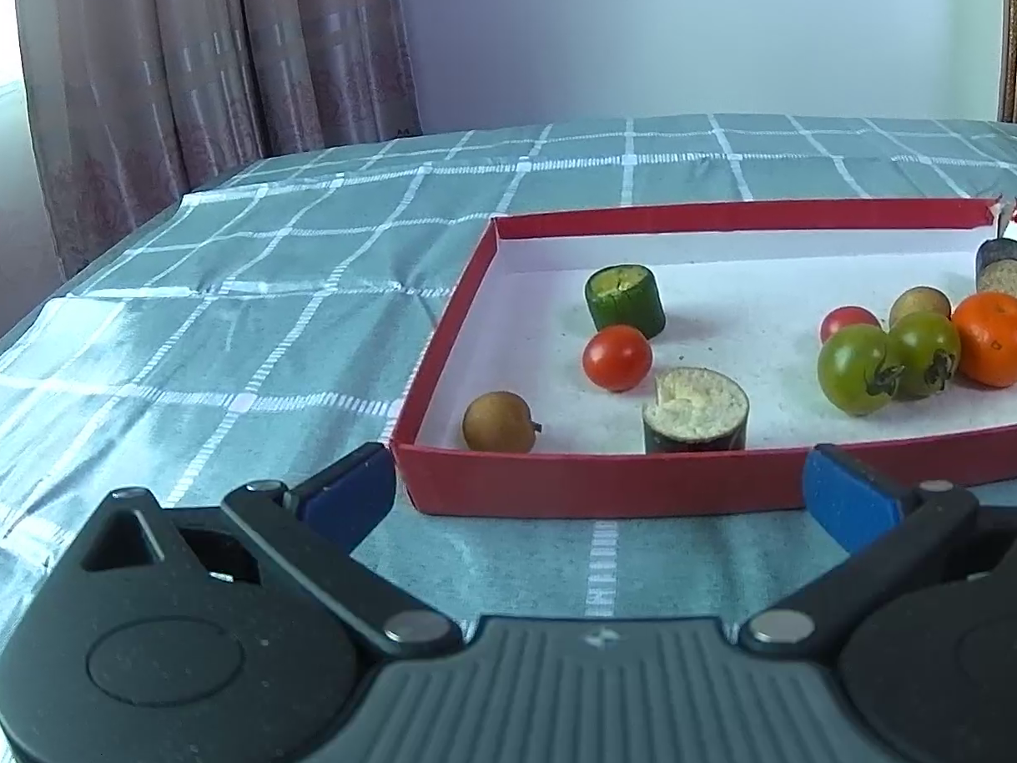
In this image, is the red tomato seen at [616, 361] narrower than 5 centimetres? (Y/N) Y
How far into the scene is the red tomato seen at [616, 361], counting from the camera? 24.7 centimetres
